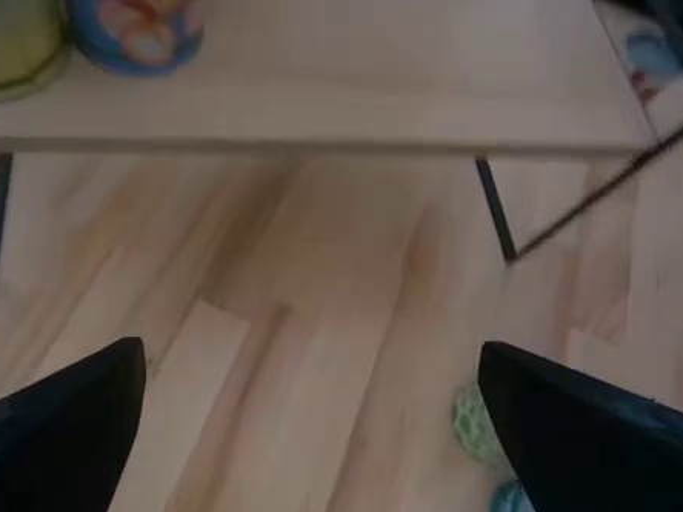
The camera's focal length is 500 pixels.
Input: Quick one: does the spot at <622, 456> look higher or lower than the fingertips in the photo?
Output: The spot at <622, 456> is lower in the photo.
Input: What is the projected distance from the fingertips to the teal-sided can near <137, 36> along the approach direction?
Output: 14.9cm or so.
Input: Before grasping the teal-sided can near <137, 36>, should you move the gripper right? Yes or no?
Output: No.
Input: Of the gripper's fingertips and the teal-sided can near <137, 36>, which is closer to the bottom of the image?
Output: The gripper's fingertips are nearer the bottom of the image than the teal-sided can near <137, 36>.
